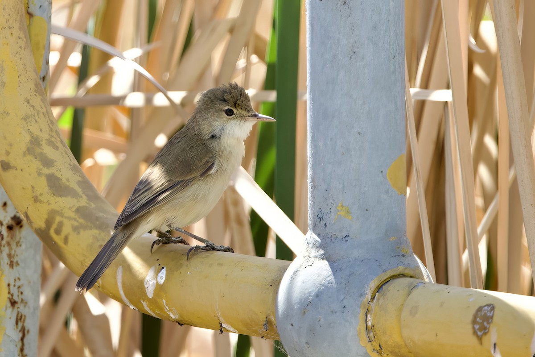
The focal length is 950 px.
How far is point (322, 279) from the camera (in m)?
0.285
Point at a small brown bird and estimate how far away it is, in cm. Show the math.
Location: (185, 176)
Endpoints: (85, 290), (248, 96)
Apparent size = √((248 - 85)² + (290 - 96)²) = 253 px
Physical size ≈ 12.0 cm
Depth = focal length × physical size / apparent size = 950 × 12.0 / 253 = 45.1 cm
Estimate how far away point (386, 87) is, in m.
0.287
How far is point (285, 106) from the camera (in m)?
0.386
